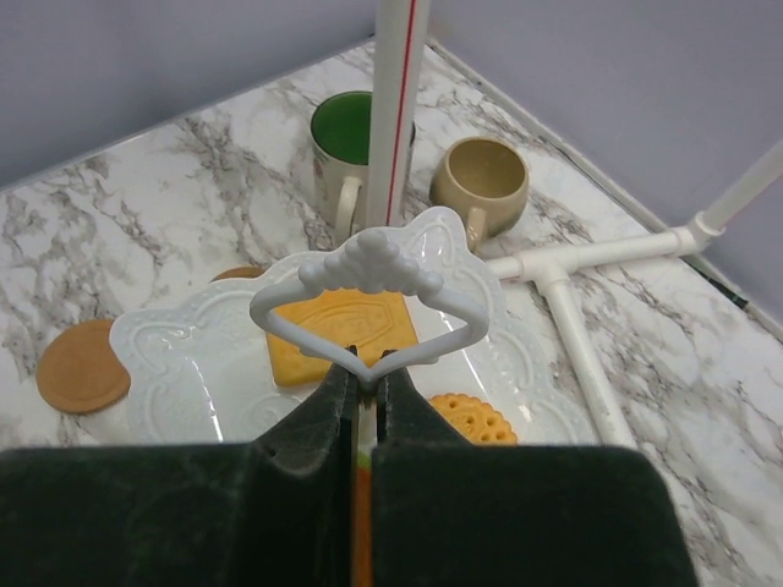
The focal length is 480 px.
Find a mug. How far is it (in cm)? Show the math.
Position in the image: (482, 177)
Edges: (451, 147), (512, 225)
Apparent span = √((512 − 451)² + (225 − 147)²) = 99 px
True span ≈ 10.1 cm
Distance = focal length × true span ÷ apparent span = 480 × 10.1 ÷ 99 = 49.0 cm
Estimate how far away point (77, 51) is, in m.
0.509
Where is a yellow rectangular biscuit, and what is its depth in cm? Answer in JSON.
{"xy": [373, 323], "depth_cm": 19.0}
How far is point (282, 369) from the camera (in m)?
0.182
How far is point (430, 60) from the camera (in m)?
0.691
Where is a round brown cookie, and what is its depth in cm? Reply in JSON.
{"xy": [82, 378], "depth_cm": 42.6}
